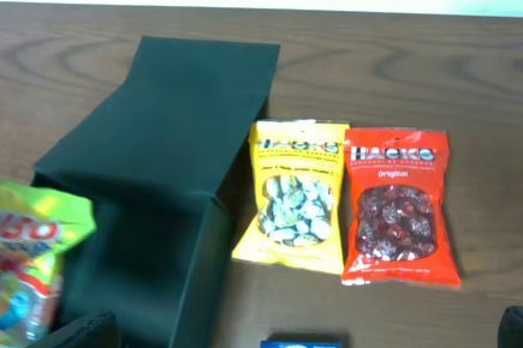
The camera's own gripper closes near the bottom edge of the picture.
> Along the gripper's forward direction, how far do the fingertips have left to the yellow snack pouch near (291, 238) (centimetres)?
27.1 cm
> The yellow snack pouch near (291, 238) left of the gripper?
yep
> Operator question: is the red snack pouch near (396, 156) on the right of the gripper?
yep
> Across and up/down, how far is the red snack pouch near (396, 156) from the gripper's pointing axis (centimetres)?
9.7 cm to the right, 6.3 cm down
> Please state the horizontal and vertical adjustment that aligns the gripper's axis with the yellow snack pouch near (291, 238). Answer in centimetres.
1.3 cm to the left, 13.2 cm down
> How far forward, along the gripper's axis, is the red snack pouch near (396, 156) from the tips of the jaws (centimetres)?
32.3 cm
